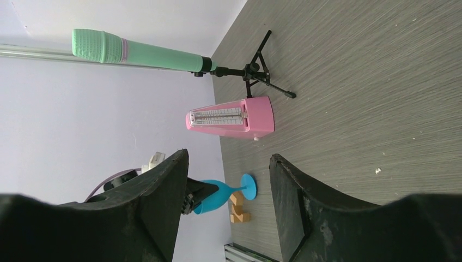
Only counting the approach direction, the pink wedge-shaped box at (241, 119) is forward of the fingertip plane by 29.7 cm.
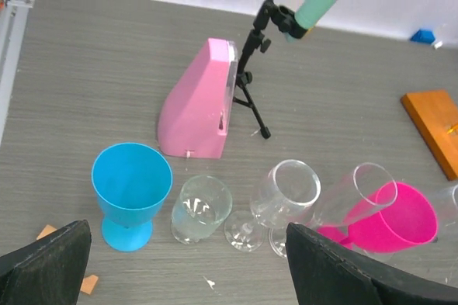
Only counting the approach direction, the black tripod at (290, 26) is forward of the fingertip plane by 38.9 cm.
